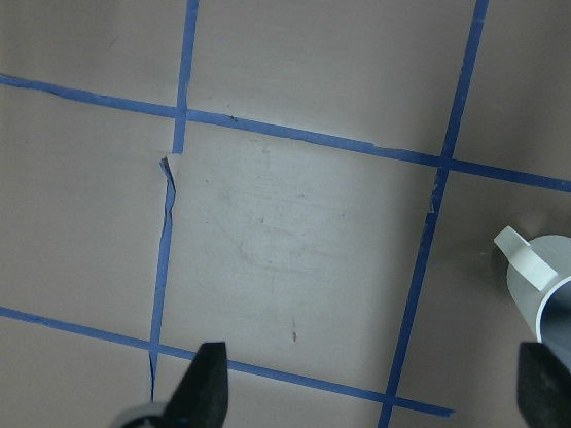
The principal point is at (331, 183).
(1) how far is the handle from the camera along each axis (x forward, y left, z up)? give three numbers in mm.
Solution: (348, -141, -57)
